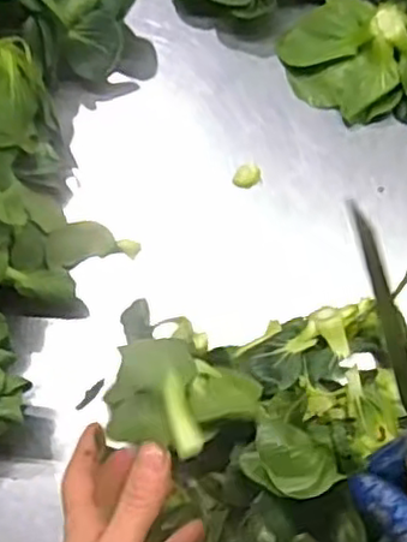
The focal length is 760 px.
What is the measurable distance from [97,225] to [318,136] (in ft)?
0.581

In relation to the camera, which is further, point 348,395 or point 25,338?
point 25,338

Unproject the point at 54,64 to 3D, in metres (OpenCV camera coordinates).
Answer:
(-0.109, -0.151, 0.616)

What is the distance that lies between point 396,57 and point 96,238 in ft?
0.832

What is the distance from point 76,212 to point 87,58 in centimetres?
11.2

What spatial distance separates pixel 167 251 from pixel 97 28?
0.168 m

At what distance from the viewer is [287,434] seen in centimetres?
35.2

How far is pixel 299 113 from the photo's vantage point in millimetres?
600

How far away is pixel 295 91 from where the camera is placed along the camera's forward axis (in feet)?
1.980

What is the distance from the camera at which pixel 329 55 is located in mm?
598

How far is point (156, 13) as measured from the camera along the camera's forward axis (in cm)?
63.5

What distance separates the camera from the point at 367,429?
18.45 inches

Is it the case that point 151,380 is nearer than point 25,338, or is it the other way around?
point 151,380

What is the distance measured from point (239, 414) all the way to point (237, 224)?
0.571ft

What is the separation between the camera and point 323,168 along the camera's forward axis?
1.896 feet

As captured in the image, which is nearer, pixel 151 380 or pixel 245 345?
pixel 151 380

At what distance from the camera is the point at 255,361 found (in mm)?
500

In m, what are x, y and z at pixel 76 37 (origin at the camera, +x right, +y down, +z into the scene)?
(-0.089, -0.163, 0.591)

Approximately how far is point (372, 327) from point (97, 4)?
0.993ft

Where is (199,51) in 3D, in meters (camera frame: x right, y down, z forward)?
(-0.001, -0.166, 0.625)

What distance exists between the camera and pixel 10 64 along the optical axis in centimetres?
54.5
